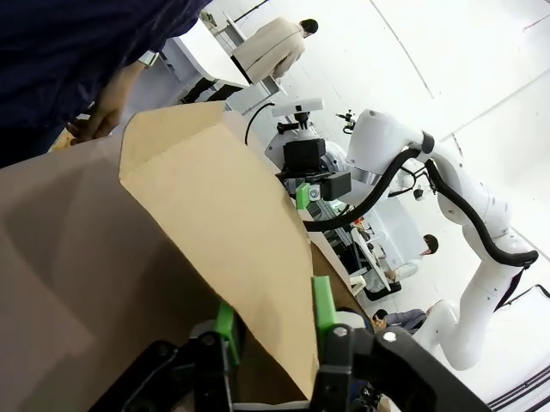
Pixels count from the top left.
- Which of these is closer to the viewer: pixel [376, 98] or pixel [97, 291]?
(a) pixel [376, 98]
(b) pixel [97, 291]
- (b)
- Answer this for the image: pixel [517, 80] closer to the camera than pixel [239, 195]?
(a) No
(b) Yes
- (a)
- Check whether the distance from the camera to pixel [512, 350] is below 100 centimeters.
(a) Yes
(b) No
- (b)
